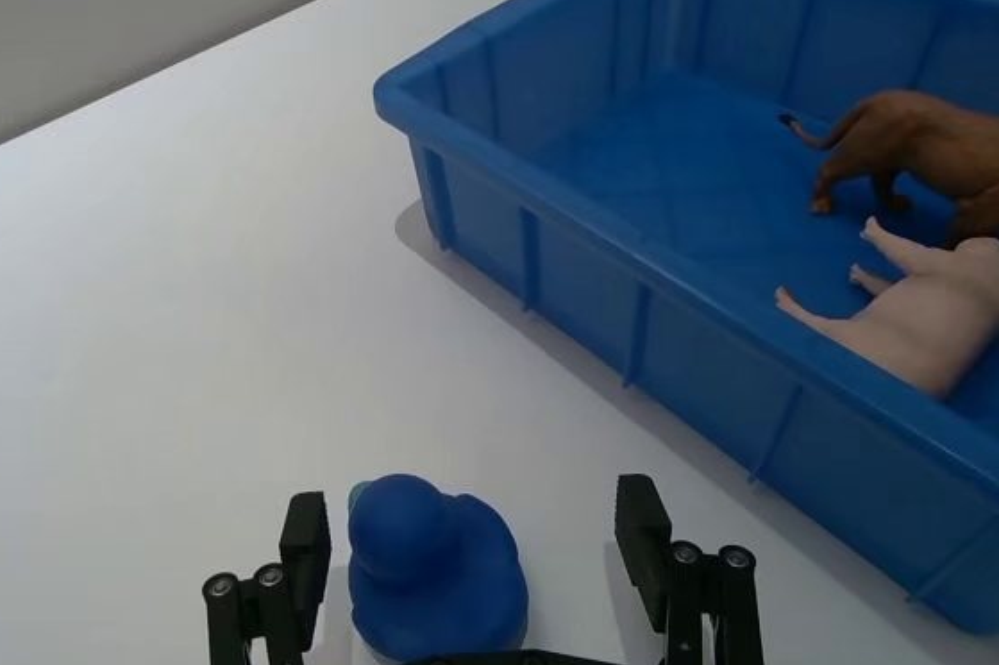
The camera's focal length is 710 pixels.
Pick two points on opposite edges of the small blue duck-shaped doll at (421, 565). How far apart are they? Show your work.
Real size ≈ 4.1 cm
Edge pixels: (351, 574), (517, 553)
Apparent size = √((517 − 351)² + (574 − 553)²) = 167 px
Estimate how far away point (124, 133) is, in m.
0.360
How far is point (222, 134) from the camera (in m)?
0.350
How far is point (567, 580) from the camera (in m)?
0.187
